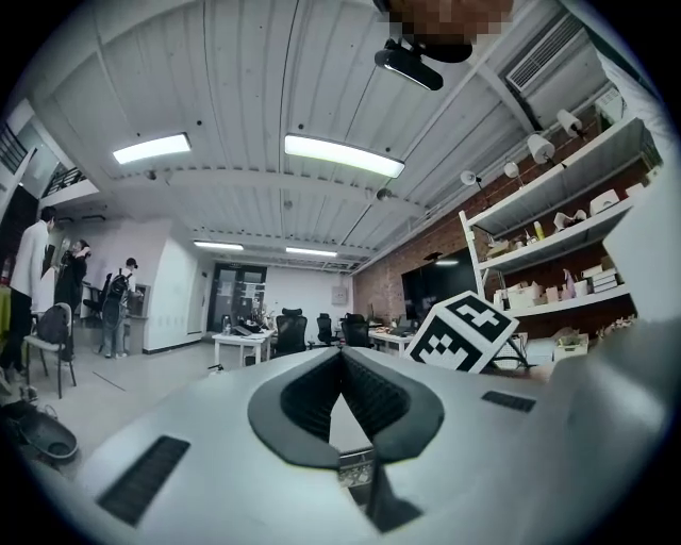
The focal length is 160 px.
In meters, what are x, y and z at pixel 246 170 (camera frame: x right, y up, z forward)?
(-1.281, 1.378, 1.829)

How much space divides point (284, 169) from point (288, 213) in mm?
1052

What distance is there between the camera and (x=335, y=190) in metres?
2.146

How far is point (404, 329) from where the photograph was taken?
237.1 centimetres

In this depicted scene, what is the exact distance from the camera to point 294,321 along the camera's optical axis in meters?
2.548

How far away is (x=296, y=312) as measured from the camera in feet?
8.903

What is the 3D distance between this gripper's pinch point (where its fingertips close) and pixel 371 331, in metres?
3.317

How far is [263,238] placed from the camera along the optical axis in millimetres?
3717

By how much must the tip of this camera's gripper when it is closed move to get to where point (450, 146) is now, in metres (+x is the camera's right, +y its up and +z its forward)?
(1.365, 1.579, 1.326)

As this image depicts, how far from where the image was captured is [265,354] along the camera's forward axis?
106.42 inches

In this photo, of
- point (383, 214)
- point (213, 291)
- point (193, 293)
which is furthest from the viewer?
point (213, 291)

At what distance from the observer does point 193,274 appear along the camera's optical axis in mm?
3546

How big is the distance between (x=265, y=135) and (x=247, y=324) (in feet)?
9.400

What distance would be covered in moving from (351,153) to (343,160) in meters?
0.108

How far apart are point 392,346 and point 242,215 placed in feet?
13.599

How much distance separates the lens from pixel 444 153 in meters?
1.557

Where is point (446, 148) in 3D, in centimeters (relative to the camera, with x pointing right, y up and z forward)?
(133.1, 151.1, 147.7)

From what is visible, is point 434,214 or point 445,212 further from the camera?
point 434,214

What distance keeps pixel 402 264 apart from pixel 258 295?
14.341ft

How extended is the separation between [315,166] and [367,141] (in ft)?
2.450

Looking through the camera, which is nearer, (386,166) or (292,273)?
(386,166)

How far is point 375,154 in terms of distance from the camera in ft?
4.361

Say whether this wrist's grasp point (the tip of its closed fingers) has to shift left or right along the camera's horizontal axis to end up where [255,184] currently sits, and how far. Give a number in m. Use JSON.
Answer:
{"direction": "left", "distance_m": 1.133}

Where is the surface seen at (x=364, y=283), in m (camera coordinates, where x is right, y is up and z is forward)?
(0.792, -0.420, 4.906)

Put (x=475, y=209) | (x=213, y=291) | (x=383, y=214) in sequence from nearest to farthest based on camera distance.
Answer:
(x=475, y=209), (x=383, y=214), (x=213, y=291)

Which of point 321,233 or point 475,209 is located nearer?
point 475,209

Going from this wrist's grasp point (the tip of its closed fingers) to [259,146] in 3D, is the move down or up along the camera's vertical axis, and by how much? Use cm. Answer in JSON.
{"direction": "up", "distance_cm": 154.5}
